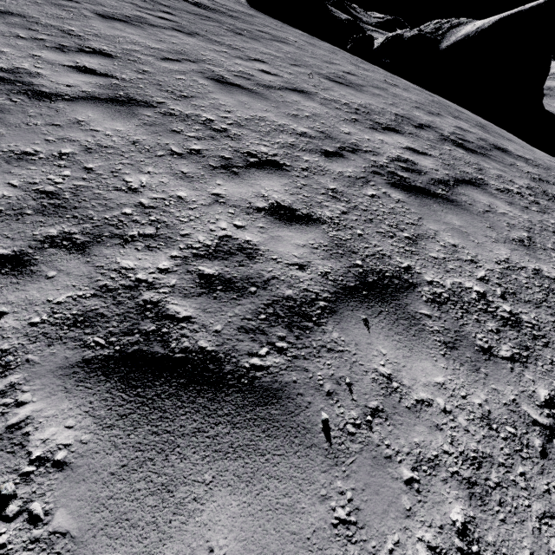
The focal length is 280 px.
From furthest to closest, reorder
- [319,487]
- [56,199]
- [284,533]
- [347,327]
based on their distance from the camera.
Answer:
[56,199]
[347,327]
[319,487]
[284,533]

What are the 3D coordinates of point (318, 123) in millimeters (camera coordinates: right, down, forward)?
(759, -2836, 5113)

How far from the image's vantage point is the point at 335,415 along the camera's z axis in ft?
5.32

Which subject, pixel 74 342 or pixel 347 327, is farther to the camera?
pixel 347 327

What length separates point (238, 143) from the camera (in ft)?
12.4

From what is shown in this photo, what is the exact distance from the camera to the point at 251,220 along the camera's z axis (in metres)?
2.70

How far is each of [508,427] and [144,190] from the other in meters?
3.42

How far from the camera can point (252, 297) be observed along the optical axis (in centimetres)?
207

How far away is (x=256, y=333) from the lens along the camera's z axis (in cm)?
187

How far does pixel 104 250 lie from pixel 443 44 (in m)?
25.6

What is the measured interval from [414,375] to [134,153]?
3.39 metres

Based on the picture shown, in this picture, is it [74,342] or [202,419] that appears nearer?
[202,419]

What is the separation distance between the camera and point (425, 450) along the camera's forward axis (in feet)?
5.28

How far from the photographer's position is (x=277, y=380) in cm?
168

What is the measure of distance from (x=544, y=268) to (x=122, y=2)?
12238 millimetres

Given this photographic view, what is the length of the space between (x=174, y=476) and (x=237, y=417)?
37cm

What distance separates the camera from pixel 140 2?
8.83 meters

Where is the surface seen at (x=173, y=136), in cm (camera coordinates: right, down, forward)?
(-131, -176, 347)

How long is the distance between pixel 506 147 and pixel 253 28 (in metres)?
9.91

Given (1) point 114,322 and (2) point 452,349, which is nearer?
(1) point 114,322

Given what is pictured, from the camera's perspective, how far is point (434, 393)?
6.17ft

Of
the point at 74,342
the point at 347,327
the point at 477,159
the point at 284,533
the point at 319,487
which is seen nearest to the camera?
the point at 284,533

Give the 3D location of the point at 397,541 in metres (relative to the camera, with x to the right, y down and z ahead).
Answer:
(0.56, 1.23, 1.29)
